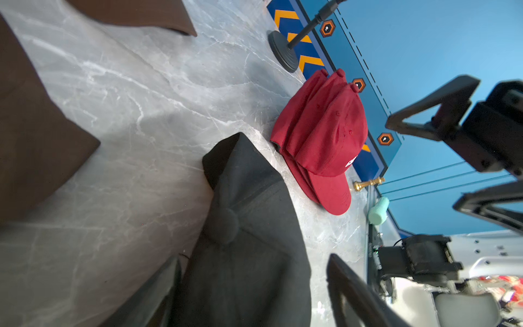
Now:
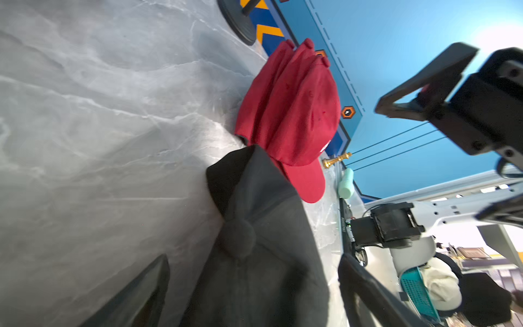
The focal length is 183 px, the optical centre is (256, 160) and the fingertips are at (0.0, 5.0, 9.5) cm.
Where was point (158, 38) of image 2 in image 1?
[222, 66]
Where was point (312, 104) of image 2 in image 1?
[338, 121]
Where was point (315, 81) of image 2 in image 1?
[342, 103]
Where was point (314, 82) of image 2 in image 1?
[342, 104]
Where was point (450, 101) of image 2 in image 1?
[462, 125]
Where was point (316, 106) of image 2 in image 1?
[342, 124]
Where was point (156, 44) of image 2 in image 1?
[221, 70]
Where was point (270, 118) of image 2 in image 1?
[300, 130]
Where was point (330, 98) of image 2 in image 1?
[357, 119]
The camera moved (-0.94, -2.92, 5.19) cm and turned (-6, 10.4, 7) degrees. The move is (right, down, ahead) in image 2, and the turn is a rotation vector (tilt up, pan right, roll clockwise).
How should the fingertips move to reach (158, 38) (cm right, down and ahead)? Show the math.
In image 1: (222, 66)
Lens distortion: small, but non-square pixels can throw off triangulation
Estimated depth ≈ 22.0 cm
Right of the camera ≈ -11.7 cm
Down from the camera ≈ -13.7 cm
From the fingertips = (right, down, depth) − fingertips = (-11.7, -13.7, 22.0) − (0.0, 5.0, 9.5) = (-11.7, -18.7, 12.5) cm
Between the fingers? no
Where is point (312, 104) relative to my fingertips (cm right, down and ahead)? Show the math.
In image 1: (338, 121)
Lens distortion: small, but non-square pixels can throw off triangulation
Estimated depth ≈ 24.6 cm
Right of the camera ≈ 7.5 cm
Down from the camera ≈ -7.1 cm
From the fingertips = (right, down, depth) − fingertips = (7.5, -7.1, 24.6) − (0.0, 5.0, 9.5) = (7.5, -12.1, 15.1) cm
Between the fingers? no
